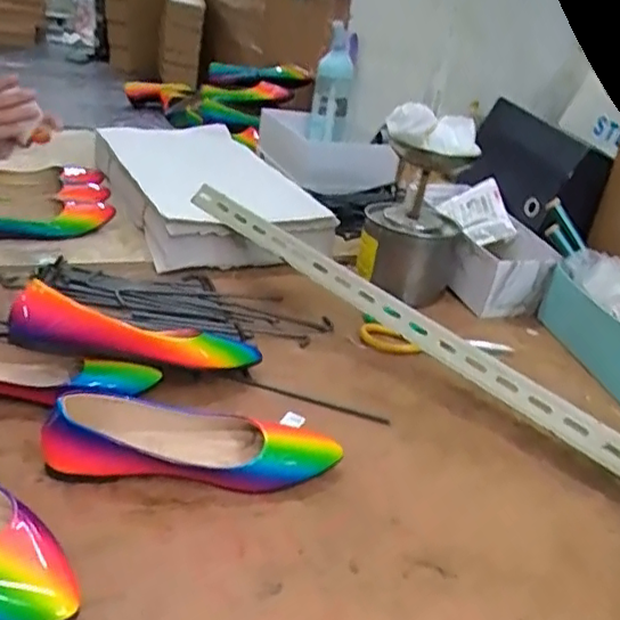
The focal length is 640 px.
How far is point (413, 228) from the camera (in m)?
0.860
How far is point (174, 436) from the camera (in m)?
0.548
